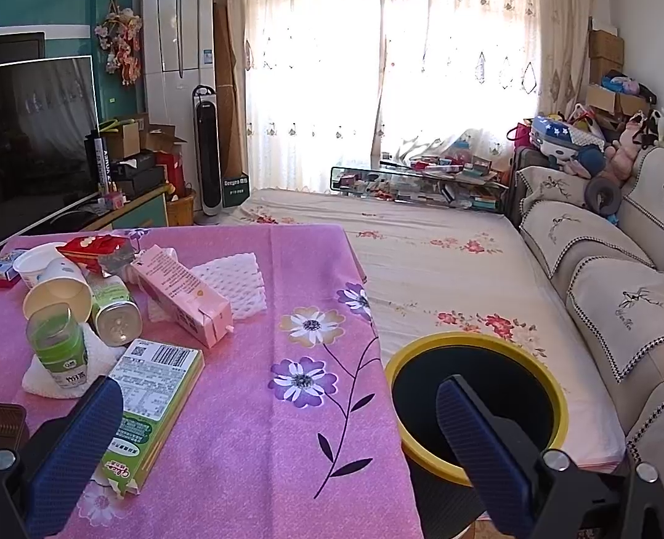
Prompt: distance the spot at pixel (69, 347) and the spot at pixel (473, 172)
(in metres) A rough figure will do.
Response: 2.7 metres

Prompt: In the actual world, the spot at pixel (185, 99) is how far from the spot at pixel (216, 447)? (in metres) A rough figure will do.
Response: 2.6 metres

Prompt: Depth estimate for the spot at pixel (69, 347), please. (in metres) A rough figure will do.
Response: 0.3 metres

Prompt: Depth of the spot at pixel (357, 120) from the viewer? (in metres) A rough figure will do.
Response: 2.8 metres

Prompt: Find the real distance, not the image one, between the spot at pixel (131, 124) and the spot at pixel (357, 120). (in metres) A rough figure will do.
Response: 1.7 metres

Prompt: From the camera, how far is the spot at pixel (473, 172)? (in metres) A rough figure will do.
Response: 2.5 metres

Prompt: Could you estimate how far the spot at pixel (307, 450) is from the camera? (in metres) A rough figure will do.
Response: 0.3 metres

